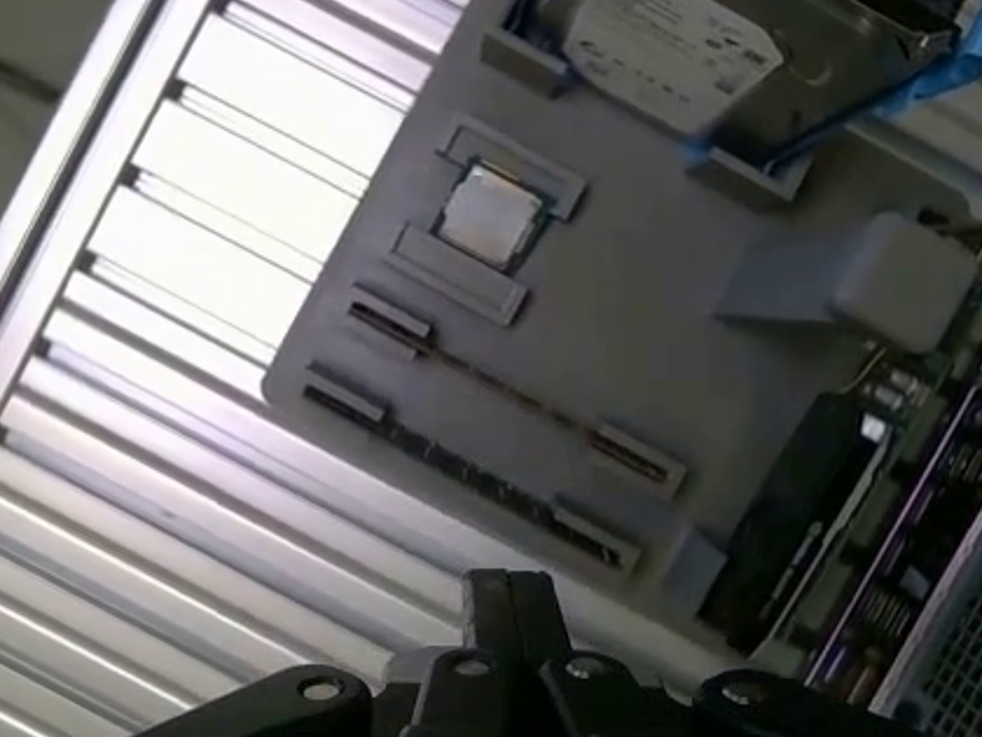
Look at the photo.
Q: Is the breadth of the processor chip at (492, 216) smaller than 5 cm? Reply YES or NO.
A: YES.
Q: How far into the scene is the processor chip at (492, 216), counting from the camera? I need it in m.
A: 0.357
